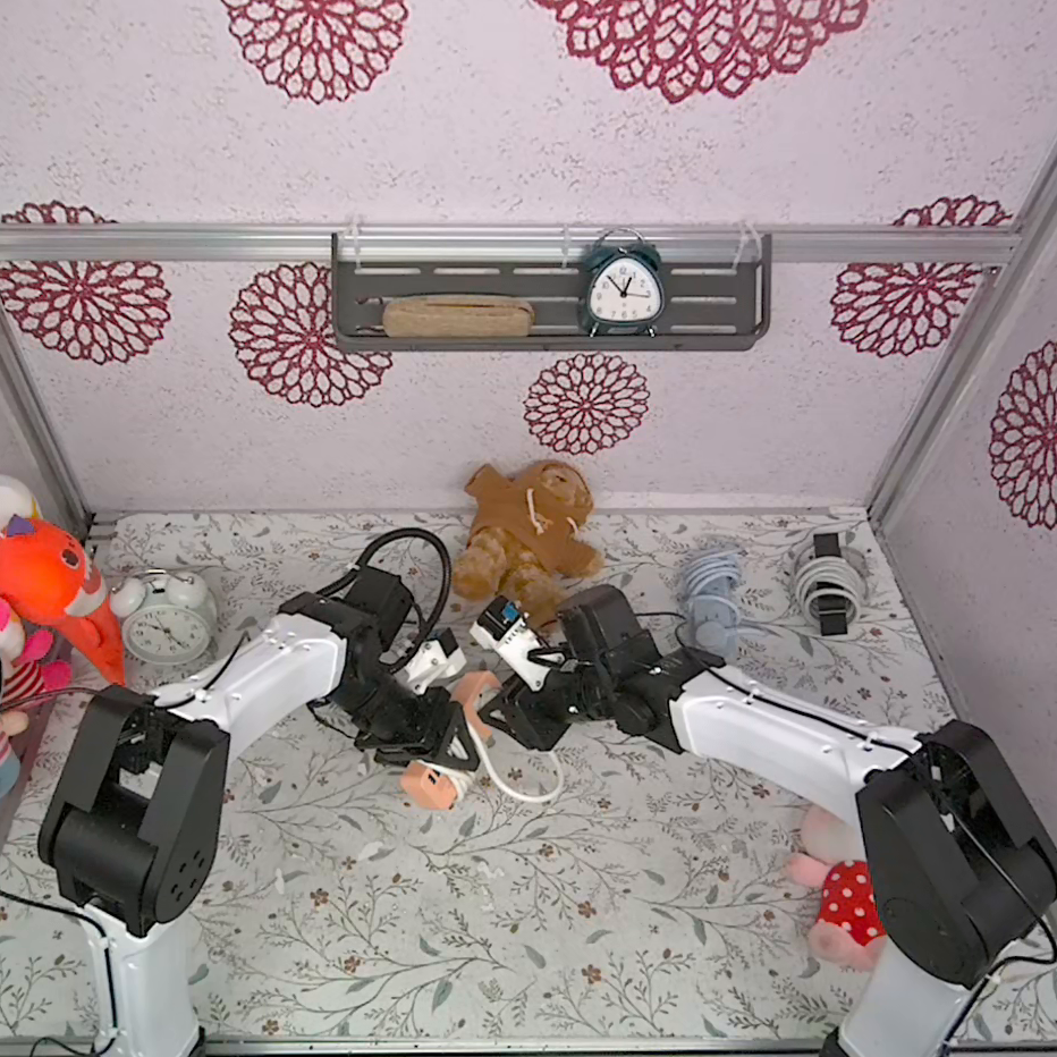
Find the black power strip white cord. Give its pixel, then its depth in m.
(830, 585), 1.062 m
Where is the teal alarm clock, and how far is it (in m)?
(622, 290), 0.915 m
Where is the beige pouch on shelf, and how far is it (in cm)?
(404, 316), 90.2 cm
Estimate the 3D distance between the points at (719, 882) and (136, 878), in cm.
63.2
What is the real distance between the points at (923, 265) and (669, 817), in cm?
71.3
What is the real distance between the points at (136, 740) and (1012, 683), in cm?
97.5
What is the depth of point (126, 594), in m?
0.984
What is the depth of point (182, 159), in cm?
88.9
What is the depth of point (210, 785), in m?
0.516
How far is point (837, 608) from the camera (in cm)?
105.9
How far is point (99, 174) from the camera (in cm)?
90.1
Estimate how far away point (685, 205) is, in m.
0.940
